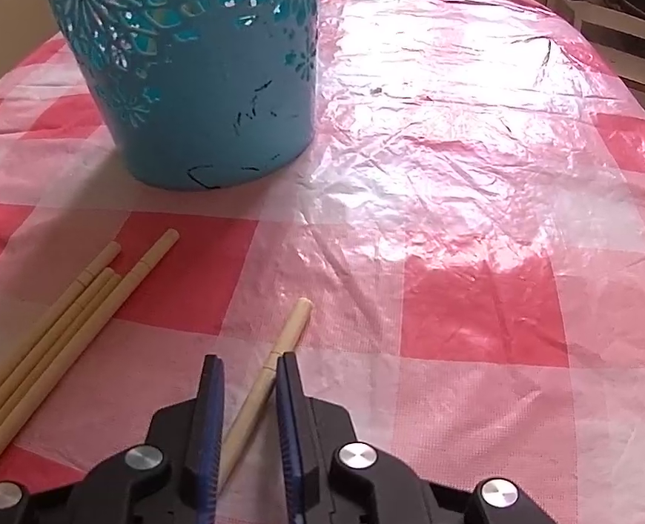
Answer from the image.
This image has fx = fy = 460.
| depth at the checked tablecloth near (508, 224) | 171 millimeters |
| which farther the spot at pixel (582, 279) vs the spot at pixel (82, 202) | the spot at pixel (82, 202) |
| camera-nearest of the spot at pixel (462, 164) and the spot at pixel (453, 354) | the spot at pixel (453, 354) |
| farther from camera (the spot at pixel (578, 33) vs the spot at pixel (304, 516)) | the spot at pixel (578, 33) |
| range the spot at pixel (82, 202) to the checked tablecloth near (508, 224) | 186 millimeters |
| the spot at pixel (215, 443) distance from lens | 85 millimeters |
